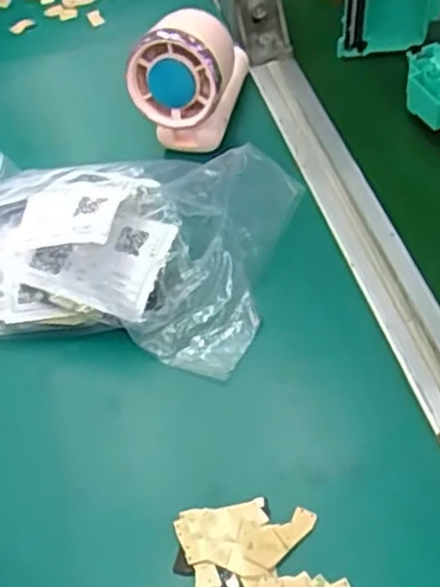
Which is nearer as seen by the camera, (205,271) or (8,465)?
(8,465)

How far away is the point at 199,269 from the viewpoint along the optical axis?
1.326 ft

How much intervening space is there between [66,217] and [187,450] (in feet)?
0.45

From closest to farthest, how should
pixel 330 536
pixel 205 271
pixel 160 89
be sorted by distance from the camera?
pixel 330 536 < pixel 205 271 < pixel 160 89

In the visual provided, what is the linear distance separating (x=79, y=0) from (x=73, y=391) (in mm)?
402

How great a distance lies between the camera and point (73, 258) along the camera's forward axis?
0.41 m

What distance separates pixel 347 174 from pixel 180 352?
0.18 m

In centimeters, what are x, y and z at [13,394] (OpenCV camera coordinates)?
(-11.2, 5.5, 39.6)

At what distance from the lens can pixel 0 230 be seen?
42.5 cm

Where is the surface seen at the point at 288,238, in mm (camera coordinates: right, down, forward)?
(41, -33, 441)

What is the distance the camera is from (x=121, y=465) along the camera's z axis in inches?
14.15

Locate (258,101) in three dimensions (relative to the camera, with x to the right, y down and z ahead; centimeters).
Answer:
(3.0, -14.5, 56.7)

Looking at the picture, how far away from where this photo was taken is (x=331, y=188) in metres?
0.48

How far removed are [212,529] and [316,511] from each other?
50 millimetres

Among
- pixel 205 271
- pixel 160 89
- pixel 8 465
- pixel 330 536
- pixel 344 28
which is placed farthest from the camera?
pixel 344 28

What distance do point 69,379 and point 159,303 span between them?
0.07 m

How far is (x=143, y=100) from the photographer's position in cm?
47.5

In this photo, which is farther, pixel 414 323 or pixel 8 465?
pixel 414 323

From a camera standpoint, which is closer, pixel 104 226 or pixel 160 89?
pixel 104 226

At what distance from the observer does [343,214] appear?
0.46m

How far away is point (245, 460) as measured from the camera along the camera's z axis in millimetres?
352

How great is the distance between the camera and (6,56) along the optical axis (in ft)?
2.02

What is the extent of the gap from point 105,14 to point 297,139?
0.23 meters
